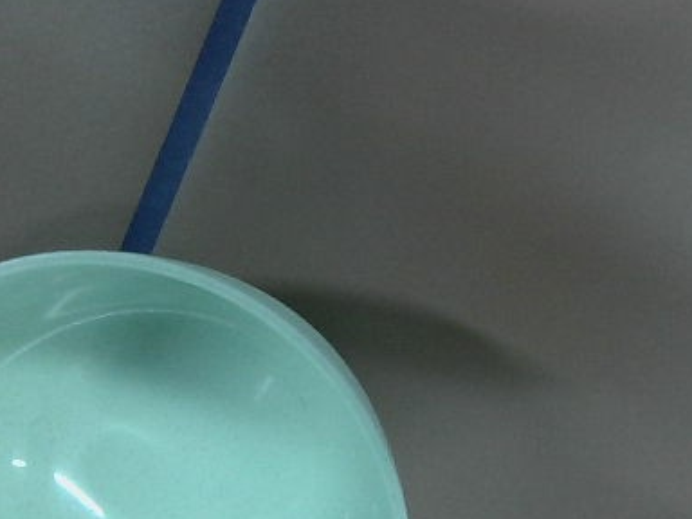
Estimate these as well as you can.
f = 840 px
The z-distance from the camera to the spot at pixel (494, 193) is 0.230 metres.
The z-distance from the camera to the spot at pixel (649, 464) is 0.234 metres.
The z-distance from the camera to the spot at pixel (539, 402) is 0.236 metres.
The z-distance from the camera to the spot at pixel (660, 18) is 0.215 metres.
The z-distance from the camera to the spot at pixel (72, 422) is 0.261 metres.
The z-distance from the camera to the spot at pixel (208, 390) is 0.255 metres.
